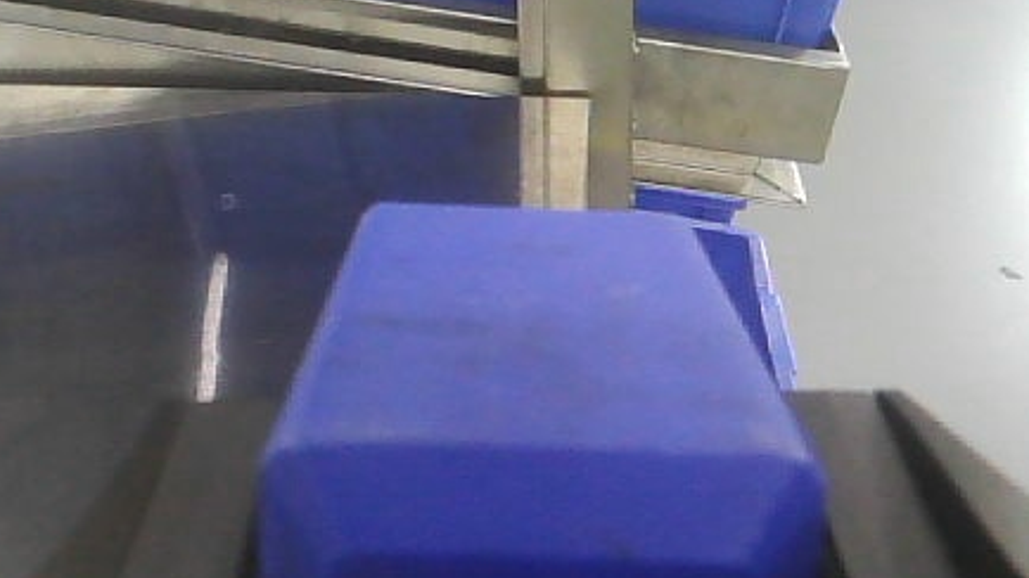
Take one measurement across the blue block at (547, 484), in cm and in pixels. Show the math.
Physical size ≈ 3.9 cm
Endpoints: (261, 484), (821, 484)
Size in the image = 821 − 261 = 560 px
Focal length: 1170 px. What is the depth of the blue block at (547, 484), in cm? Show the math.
Depth = focal length × physical size / size in the image = 1170 × 3.9 / 560 = 8.1 cm
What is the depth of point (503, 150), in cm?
61.1
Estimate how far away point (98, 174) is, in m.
0.59
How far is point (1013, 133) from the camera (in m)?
2.10
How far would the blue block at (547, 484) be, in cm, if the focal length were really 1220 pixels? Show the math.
Depth = focal length × physical size / size in the image = 1220 × 3.9 / 560 = 8.5 cm
